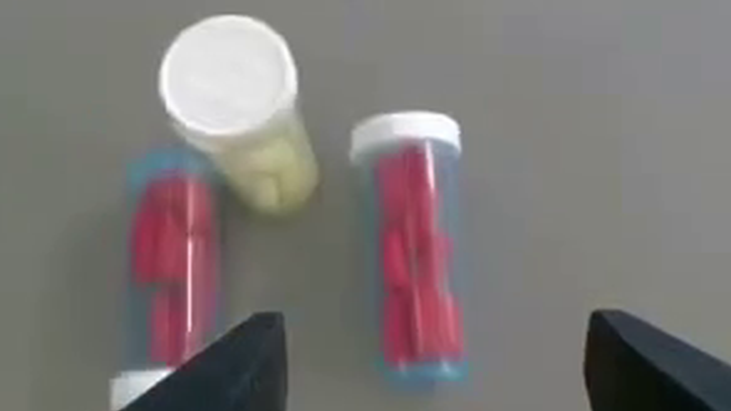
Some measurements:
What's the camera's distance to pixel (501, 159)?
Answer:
20.5 centimetres from the camera.
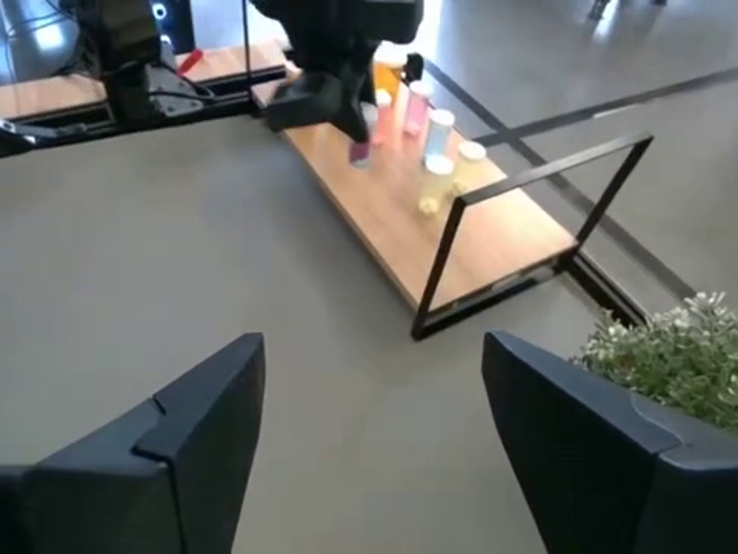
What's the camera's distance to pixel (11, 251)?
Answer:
48.4 centimetres from the camera.
